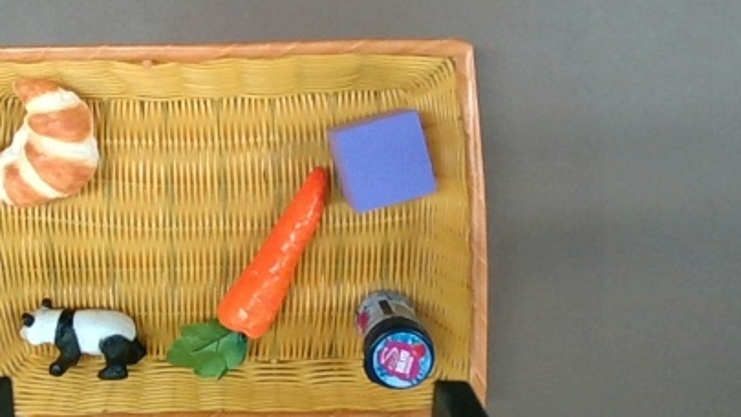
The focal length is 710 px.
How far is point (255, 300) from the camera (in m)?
0.533
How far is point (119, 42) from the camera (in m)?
0.560
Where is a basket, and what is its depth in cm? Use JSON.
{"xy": [211, 132], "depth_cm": 56.4}
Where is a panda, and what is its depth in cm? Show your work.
Location: (88, 330)
Opposite edges: (21, 331), (145, 354)
Apparent span = √((145 - 21)² + (354 - 331)²) = 126 px
True span ≈ 9.7 cm
Distance from the camera = focal length · true span / apparent span = 710 · 9.7 / 126 = 54.7 cm
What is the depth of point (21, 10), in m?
0.558
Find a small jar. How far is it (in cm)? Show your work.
Location: (397, 346)
Opposite edges: (365, 344), (427, 333)
Apparent span = √((427 - 365)² + (344 - 333)²) = 63 px
True span ≈ 4.3 cm
Distance from the camera = focal length · true span / apparent span = 710 · 4.3 / 63 = 48.5 cm
